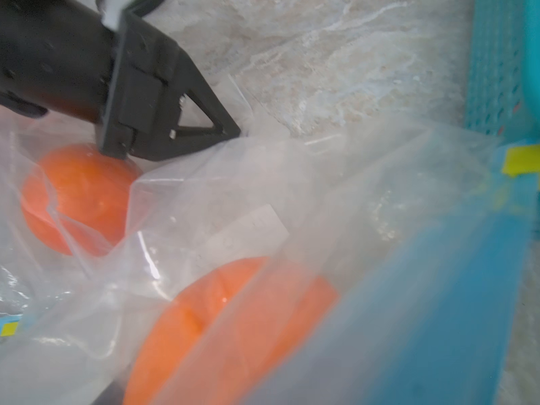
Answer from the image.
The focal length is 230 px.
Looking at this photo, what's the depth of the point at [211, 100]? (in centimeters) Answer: approx. 17.9 centimeters
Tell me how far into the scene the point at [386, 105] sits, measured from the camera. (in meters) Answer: approx. 0.212 meters
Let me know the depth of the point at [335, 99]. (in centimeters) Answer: approx. 22.4 centimeters
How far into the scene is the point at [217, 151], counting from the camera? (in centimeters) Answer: approx. 19.1 centimeters
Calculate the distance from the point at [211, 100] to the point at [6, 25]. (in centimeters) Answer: approx. 10.9 centimeters
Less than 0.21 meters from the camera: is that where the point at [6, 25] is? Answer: yes
